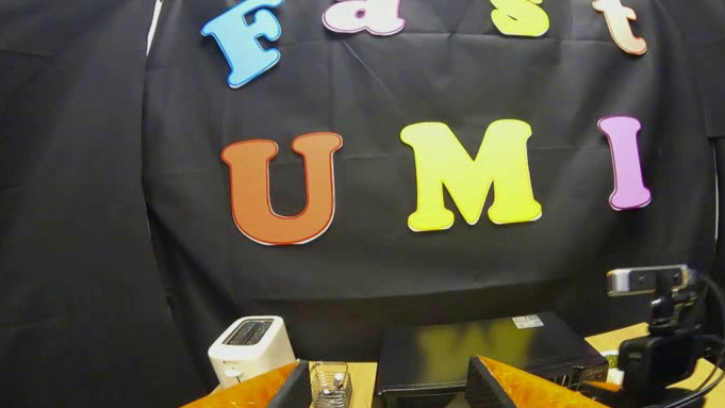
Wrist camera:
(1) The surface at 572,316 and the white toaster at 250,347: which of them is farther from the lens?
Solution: The surface at 572,316
